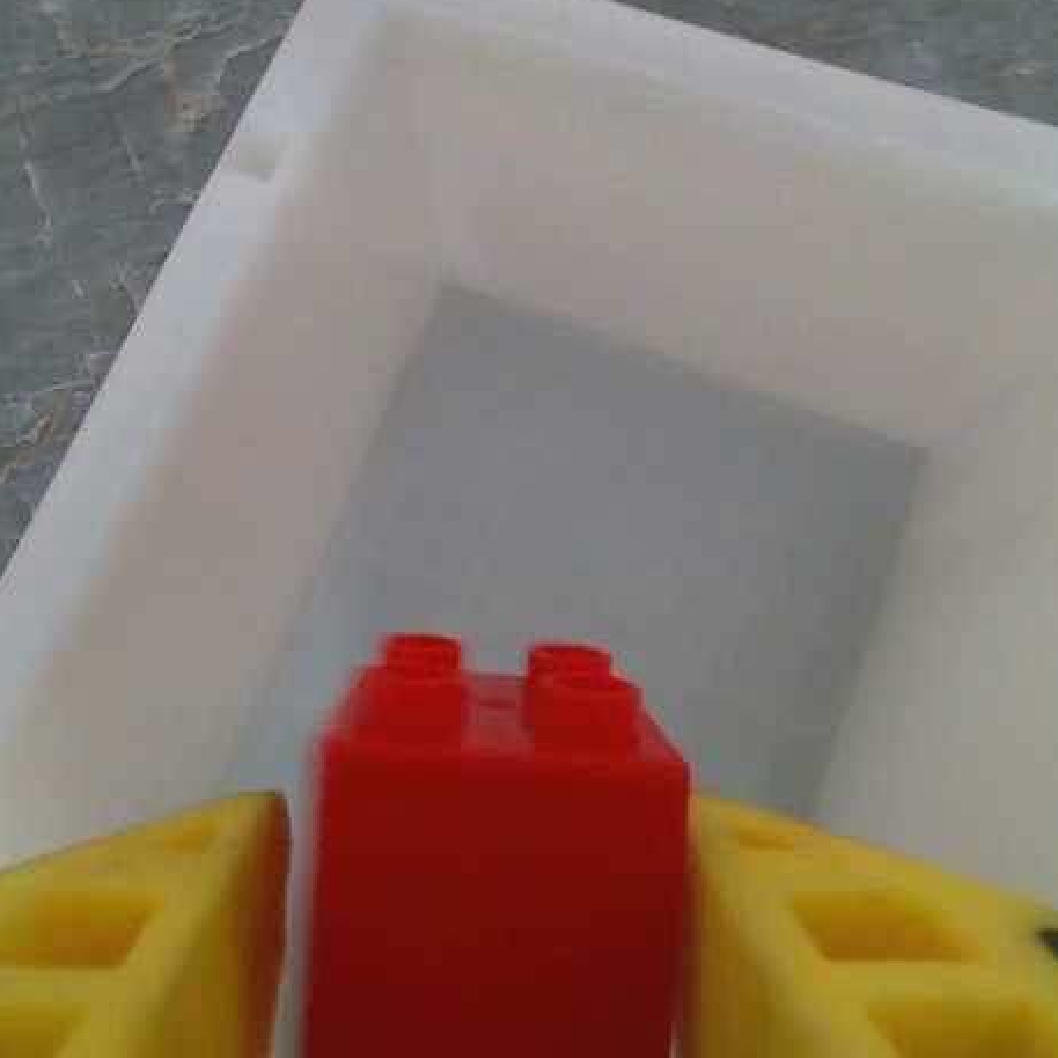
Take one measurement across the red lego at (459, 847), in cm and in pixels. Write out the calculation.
Real size ≈ 3.1 cm
Opposite edges: (310, 843), (685, 855)
Size in the image = √((685 − 310)² + (855 − 843)²) = 375 px
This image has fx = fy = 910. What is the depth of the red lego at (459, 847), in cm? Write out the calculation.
Distance = focal length × real size ÷ size in the image = 910 × 3.1 ÷ 375 = 7.5 cm
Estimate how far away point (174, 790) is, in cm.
14.5
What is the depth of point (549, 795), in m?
0.073
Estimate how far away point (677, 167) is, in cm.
11.9
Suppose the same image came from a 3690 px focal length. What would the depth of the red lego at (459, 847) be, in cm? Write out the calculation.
Distance = focal length × real size ÷ size in the image = 3690 × 3.1 ÷ 375 = 30.5 cm
